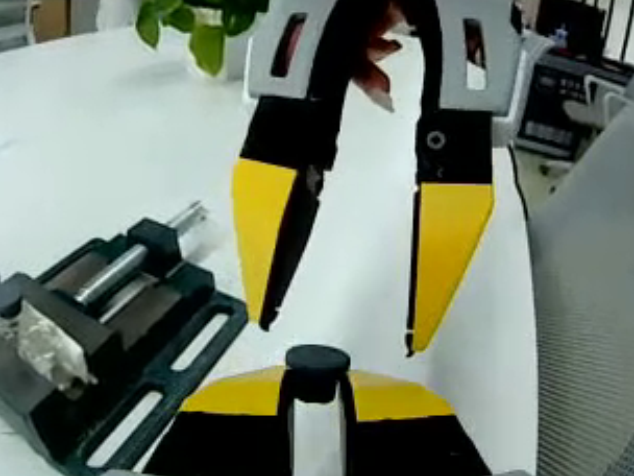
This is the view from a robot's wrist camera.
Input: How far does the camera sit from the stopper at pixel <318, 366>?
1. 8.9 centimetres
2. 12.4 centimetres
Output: 2
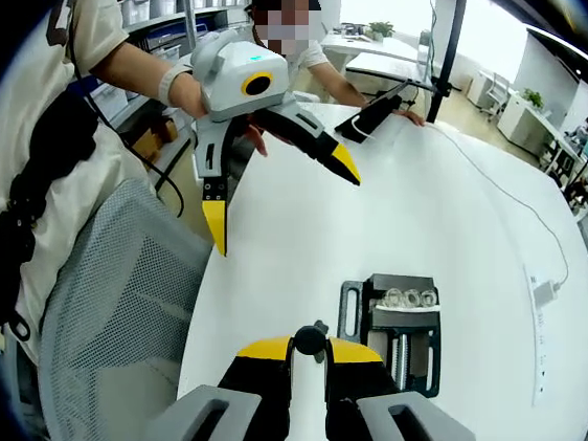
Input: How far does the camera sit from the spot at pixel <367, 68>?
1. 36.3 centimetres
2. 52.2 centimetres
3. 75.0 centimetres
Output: 2
